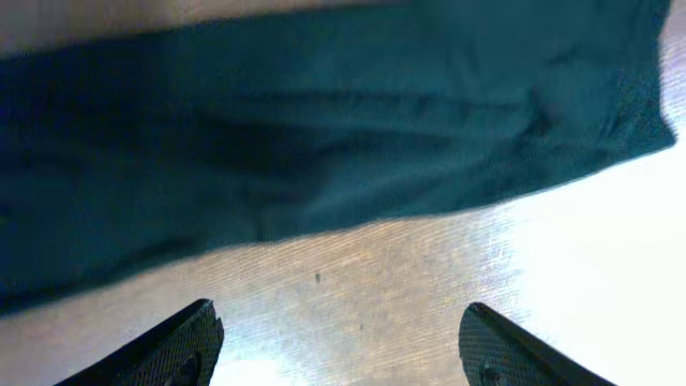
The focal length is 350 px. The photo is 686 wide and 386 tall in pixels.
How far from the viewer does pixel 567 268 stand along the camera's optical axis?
18.3 centimetres

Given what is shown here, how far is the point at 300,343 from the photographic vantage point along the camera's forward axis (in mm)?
220

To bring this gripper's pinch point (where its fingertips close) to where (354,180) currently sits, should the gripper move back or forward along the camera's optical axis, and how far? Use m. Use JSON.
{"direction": "forward", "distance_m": 0.096}

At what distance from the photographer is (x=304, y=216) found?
0.654 feet

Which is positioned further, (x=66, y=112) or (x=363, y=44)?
(x=66, y=112)

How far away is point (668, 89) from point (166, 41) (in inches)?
10.04

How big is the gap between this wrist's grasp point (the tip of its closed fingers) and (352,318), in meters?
0.123

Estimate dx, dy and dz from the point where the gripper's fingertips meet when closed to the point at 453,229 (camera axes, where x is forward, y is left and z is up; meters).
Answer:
(0.094, -0.062, 0.014)

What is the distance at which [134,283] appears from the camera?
232 mm

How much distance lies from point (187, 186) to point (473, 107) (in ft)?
0.550

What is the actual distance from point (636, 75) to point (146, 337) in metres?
0.216

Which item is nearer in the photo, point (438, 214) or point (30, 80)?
point (438, 214)

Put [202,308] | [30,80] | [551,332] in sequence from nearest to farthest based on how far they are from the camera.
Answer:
[202,308], [551,332], [30,80]

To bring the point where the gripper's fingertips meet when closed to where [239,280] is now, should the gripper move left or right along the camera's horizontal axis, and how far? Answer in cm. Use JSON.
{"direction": "left", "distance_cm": 6.3}

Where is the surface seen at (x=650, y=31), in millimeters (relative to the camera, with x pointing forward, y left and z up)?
(156, -140, 72)

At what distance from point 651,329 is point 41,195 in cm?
37.3

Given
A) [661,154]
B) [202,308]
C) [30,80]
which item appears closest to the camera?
[202,308]

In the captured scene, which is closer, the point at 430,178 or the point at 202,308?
the point at 202,308

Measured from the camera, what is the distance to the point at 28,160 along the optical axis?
8.89 inches

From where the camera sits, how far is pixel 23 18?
208mm

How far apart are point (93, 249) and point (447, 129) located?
0.237 metres

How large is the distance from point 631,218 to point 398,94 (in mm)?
133

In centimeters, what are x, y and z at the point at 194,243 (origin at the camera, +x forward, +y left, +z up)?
(21.8, 9.1, -3.3)

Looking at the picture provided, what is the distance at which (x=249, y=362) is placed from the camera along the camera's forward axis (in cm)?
22.9

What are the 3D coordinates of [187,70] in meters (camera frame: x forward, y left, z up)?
(0.196, 0.087, 0.069)

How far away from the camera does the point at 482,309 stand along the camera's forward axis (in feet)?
0.280

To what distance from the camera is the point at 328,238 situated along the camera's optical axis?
0.664ft
